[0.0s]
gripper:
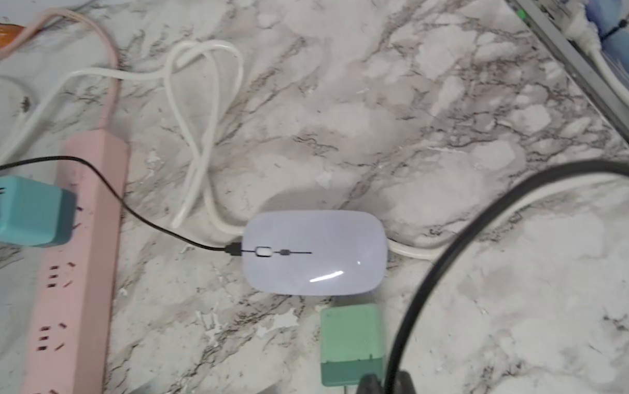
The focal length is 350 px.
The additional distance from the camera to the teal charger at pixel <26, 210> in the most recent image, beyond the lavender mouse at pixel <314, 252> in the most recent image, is 3.8 cm.
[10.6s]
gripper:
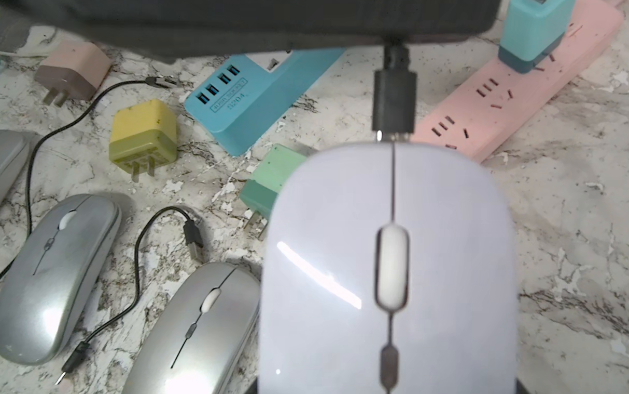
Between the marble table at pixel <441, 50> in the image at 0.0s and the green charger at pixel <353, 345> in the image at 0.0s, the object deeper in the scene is the marble table.
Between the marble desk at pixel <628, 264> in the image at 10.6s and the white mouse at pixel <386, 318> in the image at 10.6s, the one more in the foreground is the white mouse.
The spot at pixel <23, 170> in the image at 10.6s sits 34.9 cm from the camera.
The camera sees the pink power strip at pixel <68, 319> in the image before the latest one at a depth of 29.1 cm.
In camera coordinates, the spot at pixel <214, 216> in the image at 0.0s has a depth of 30.1 cm.
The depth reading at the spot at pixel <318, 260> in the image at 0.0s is 24.6 cm.
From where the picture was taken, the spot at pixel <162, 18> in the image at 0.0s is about 39.8 cm away.
